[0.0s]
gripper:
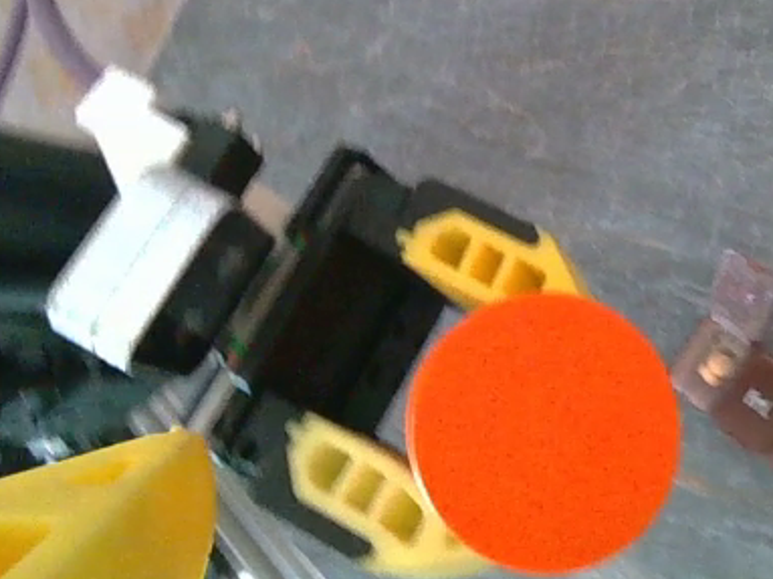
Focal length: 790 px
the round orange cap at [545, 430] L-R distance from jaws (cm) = right: 0.7
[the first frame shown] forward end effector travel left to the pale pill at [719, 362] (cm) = 22.4
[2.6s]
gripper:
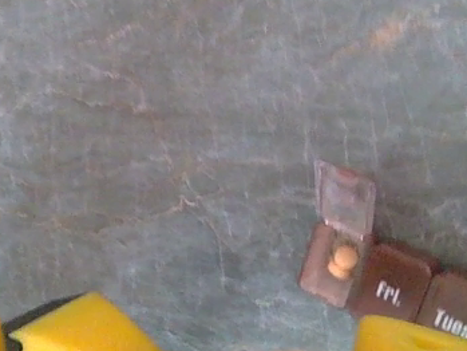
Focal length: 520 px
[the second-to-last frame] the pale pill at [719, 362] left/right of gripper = right
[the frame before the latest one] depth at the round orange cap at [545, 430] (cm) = 14.2
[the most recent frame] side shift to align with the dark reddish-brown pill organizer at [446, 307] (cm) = right: 11.3
